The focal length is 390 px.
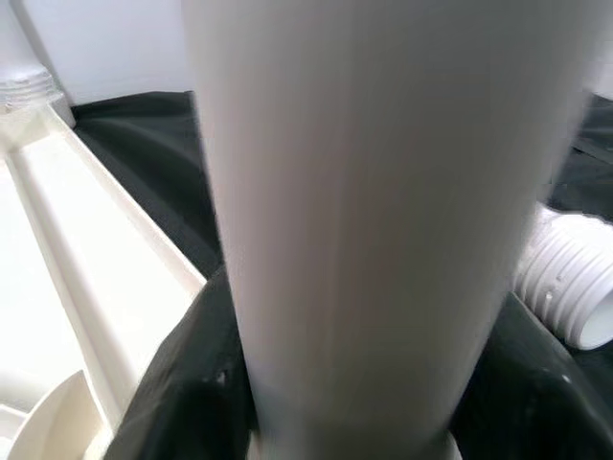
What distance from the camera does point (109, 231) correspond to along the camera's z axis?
228mm

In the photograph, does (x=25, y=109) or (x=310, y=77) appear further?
(x=25, y=109)

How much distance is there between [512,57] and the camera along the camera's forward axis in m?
0.039

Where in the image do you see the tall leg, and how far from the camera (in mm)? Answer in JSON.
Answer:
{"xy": [374, 212], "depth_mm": 47}

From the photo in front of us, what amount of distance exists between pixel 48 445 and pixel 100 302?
0.074m

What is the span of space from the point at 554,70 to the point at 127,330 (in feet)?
0.572

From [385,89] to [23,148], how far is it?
1.425 ft

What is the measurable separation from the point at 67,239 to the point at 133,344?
104mm

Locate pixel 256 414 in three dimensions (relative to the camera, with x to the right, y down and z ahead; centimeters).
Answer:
(-0.9, 3.2, 6.4)

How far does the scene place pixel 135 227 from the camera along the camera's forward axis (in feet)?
0.751

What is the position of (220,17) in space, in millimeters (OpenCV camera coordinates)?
(-9, -21, 41)

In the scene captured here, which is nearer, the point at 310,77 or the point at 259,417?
the point at 310,77

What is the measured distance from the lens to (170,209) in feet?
0.816

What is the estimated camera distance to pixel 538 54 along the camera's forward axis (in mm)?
39

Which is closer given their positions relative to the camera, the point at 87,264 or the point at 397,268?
the point at 397,268

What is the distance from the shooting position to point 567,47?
0.130 ft

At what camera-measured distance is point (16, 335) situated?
6.98 inches

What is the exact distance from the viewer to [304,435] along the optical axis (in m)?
0.060
